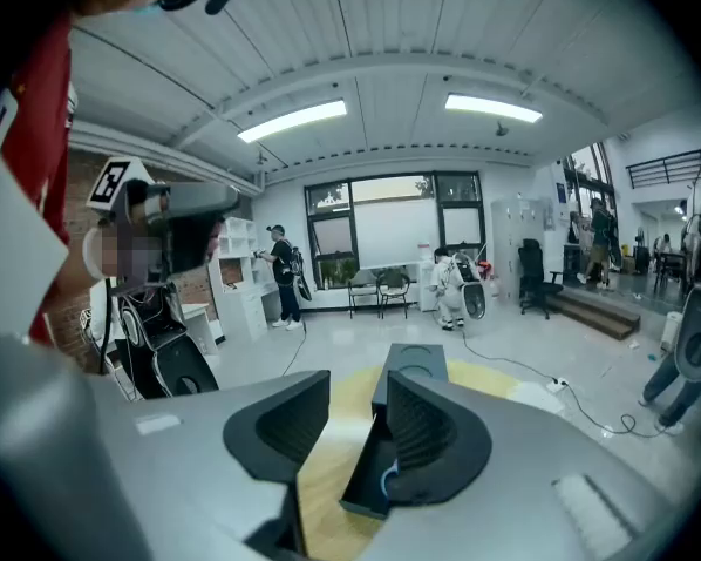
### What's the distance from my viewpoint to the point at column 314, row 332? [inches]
96.0 inches

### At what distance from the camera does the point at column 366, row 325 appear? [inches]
98.1 inches

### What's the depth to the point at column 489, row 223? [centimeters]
267.1 centimeters

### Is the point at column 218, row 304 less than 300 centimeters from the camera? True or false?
True

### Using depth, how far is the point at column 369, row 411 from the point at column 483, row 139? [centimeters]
371.7 centimeters

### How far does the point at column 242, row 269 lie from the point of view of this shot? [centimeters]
285.2 centimeters

